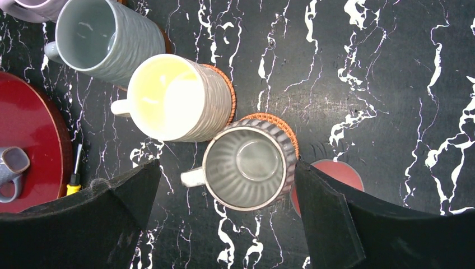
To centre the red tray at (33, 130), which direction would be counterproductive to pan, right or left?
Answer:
Right.
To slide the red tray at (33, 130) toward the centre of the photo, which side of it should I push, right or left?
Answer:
Left.
